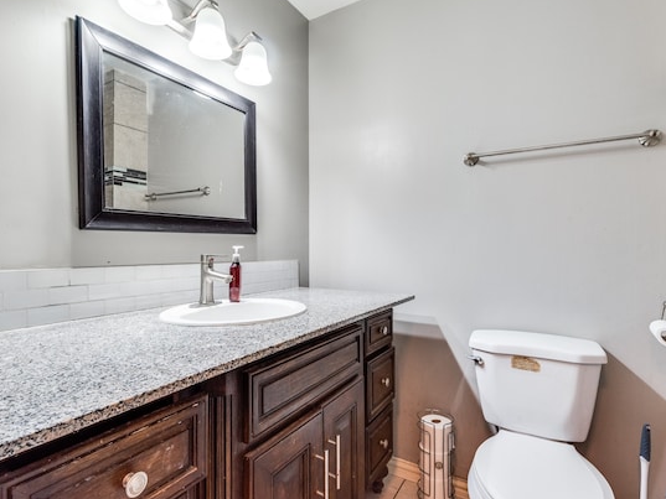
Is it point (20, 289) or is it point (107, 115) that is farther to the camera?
point (107, 115)

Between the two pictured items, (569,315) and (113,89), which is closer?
(113,89)

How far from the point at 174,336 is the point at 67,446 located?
0.37m

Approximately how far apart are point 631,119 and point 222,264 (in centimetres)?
164

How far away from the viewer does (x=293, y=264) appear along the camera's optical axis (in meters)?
1.89

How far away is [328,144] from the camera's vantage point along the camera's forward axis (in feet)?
6.55

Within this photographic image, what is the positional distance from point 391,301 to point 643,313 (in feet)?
2.88

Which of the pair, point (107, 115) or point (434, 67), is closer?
point (107, 115)

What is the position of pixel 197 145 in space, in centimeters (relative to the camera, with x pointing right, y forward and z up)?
(-54, 139, 42)

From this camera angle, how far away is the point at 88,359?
2.16 feet

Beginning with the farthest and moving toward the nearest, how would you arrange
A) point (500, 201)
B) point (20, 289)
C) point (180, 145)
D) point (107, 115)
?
1. point (500, 201)
2. point (180, 145)
3. point (107, 115)
4. point (20, 289)

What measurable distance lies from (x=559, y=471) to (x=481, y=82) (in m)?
1.49

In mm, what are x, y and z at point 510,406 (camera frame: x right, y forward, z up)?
(651, 1363, -583)

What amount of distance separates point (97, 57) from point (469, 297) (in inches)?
65.0

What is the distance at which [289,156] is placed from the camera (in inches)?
75.4

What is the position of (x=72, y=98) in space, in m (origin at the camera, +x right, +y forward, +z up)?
(-0.77, 1.00, 0.44)

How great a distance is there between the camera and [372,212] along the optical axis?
1.85 metres

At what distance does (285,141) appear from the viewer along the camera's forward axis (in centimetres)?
189

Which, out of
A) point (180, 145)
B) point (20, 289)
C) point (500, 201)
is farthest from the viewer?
point (500, 201)

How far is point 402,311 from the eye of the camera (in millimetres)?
1780

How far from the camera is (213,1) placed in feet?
4.59

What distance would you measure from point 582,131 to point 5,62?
6.20 feet

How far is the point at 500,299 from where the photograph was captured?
1568 mm
